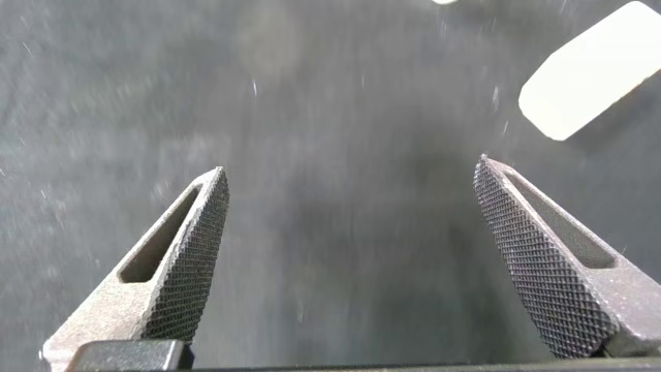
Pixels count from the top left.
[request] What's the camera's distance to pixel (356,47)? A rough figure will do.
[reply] 25 cm
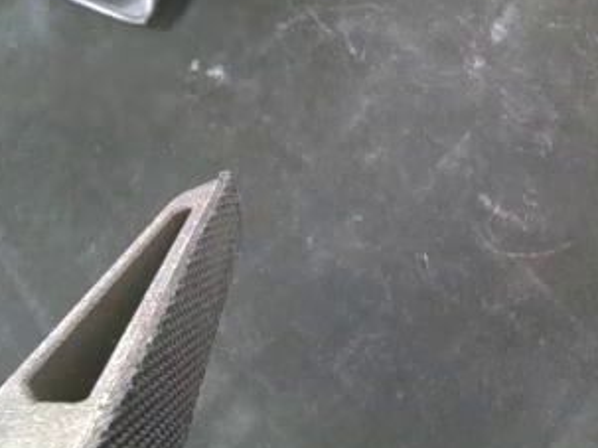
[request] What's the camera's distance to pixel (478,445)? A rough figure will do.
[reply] 22 cm
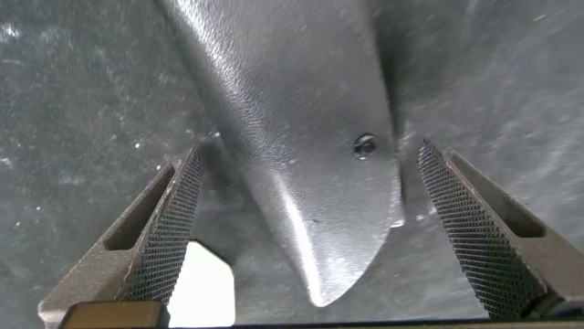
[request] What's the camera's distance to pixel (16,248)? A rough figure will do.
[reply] 15 cm
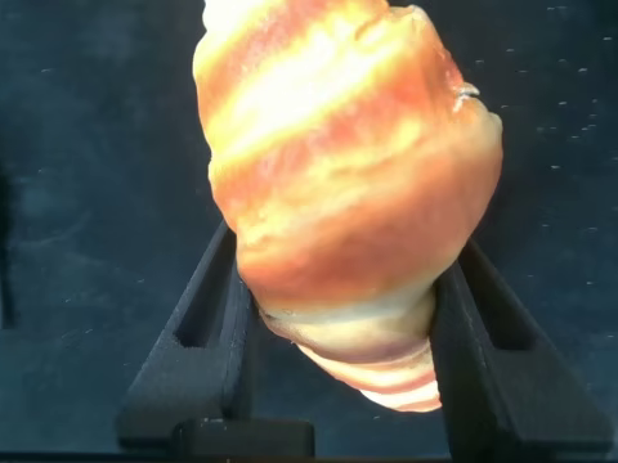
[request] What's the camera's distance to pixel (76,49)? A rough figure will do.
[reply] 10 cm
